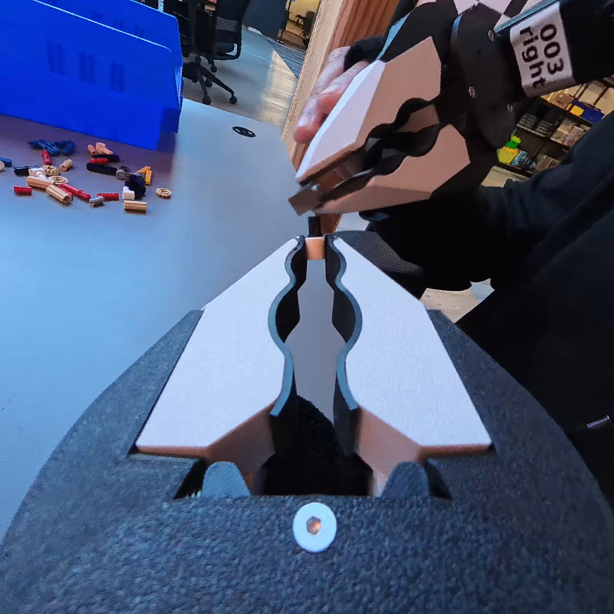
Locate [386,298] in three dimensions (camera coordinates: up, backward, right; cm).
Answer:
(0.3, -10.0, 2.3)

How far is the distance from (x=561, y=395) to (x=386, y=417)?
23.6 centimetres

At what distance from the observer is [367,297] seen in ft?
0.33

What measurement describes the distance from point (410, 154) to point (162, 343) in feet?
0.43

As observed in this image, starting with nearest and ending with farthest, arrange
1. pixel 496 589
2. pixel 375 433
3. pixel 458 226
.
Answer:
pixel 496 589 < pixel 375 433 < pixel 458 226

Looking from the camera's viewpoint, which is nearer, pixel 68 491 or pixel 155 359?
pixel 68 491

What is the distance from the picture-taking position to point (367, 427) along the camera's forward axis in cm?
7.1

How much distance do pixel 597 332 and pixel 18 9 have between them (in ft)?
1.58

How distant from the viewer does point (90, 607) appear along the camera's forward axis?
0.05 metres

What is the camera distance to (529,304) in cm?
28.6

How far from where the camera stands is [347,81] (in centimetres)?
16.3

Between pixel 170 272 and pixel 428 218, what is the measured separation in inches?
9.15

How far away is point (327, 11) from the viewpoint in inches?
26.37

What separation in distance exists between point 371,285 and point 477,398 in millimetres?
43

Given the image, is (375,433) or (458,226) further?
(458,226)

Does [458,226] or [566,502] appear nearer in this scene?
[566,502]

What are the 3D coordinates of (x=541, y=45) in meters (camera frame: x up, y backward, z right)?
(0.138, -0.171, 0.124)

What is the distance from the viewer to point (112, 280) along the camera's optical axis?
0.759 feet

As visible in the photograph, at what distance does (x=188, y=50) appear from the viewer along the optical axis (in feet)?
9.19

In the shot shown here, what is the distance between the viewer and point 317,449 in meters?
0.18

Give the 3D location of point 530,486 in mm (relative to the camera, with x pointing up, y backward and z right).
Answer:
(-29, -59, 37)

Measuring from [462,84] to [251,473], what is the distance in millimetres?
198

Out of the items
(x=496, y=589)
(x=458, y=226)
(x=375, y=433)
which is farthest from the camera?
(x=458, y=226)
